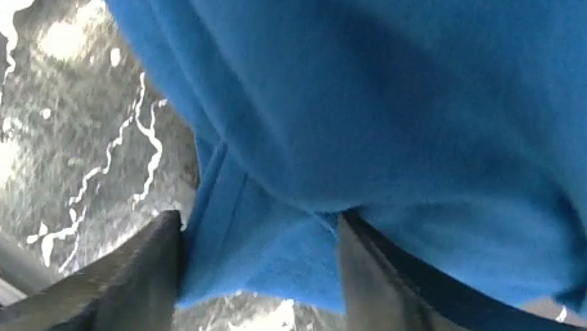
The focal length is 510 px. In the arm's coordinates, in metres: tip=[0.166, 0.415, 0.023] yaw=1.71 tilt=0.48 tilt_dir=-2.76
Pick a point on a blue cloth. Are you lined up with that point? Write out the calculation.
Blue cloth: pixel (413, 37)
Going straight down, the gripper lands at: (256, 224)
Error right in the picture ≈ 0.037 m
Error up in the picture ≈ 0.058 m
Picture right, in the arm's axes = (cos(yaw), sin(yaw)) = (cos(1.71), sin(1.71)) = (-0.139, 0.990)
Picture up, in the arm's axes = (-sin(yaw), cos(yaw)) = (-0.990, -0.139)
Move = error right × picture right + error up × picture up = 0.037 × (-0.139, 0.990) + 0.058 × (-0.990, -0.139) = (-0.063, 0.029) m
Goal = tip + move = (0.166, 0.415) + (-0.063, 0.029) = (0.103, 0.444) m
Distance to move = √((-0.063)² + 0.029²) = 0.069 m
Lined up (within 0.02 m)? 0.069 ≥ 0.02, so no
